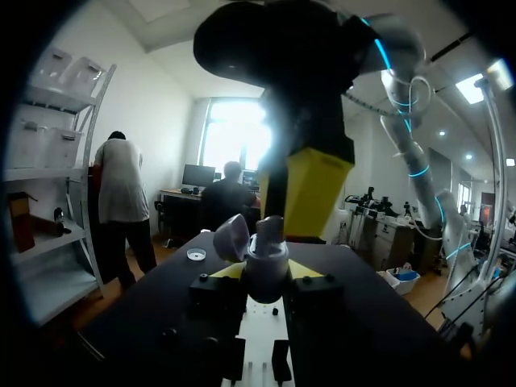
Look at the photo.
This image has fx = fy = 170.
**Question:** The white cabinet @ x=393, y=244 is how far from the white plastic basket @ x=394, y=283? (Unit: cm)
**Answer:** around 44.8cm

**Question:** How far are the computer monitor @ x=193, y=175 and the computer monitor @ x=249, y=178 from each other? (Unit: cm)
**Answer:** around 92.0cm

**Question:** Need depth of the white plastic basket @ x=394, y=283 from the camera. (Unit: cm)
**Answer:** around 102.7cm

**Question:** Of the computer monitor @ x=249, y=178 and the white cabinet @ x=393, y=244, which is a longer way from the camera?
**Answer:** the computer monitor

